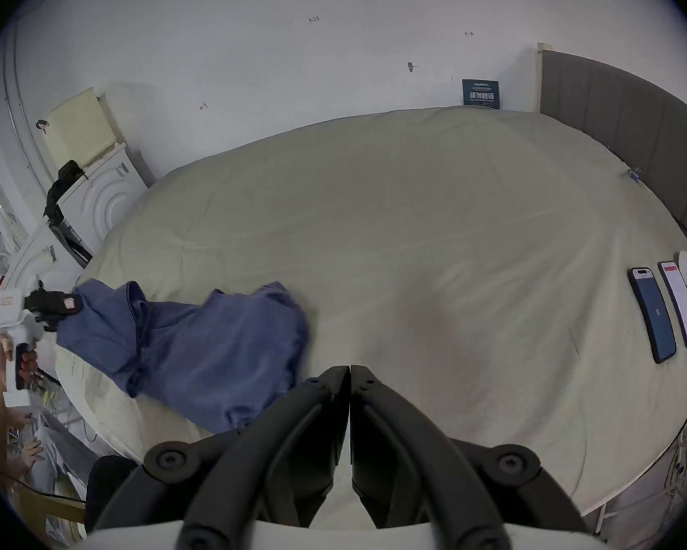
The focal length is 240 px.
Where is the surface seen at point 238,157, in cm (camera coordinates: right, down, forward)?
(-41.7, -45.8, 78.9)

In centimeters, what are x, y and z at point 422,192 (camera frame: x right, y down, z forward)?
(12.8, -13.3, 35.3)

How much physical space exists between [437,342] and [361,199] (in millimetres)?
260

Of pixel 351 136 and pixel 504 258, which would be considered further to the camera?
pixel 351 136

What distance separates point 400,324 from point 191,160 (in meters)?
1.424

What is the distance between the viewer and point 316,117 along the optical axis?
87.7 centimetres

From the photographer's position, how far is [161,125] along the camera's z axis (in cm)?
86.8

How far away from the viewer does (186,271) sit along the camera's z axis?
1.196 ft

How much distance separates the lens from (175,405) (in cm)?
20.1

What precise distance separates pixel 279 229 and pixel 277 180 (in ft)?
0.665

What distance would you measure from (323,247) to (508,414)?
29.4 cm

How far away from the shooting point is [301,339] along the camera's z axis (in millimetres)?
235

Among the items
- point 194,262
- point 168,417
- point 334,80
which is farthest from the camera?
point 334,80

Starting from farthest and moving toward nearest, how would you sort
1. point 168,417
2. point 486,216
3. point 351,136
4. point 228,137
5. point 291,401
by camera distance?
point 228,137 > point 351,136 > point 486,216 > point 168,417 > point 291,401

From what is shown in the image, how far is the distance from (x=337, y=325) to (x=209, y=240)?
32.2 centimetres

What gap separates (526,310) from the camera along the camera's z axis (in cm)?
20.2

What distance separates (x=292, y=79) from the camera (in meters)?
0.743

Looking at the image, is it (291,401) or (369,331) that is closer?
(291,401)

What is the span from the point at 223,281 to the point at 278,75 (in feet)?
3.102

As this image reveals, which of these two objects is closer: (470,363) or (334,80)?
(470,363)

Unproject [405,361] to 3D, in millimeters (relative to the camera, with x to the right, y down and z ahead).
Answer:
(58, 83, 210)

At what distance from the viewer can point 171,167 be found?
3.541ft

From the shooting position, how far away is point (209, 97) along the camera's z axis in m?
0.786
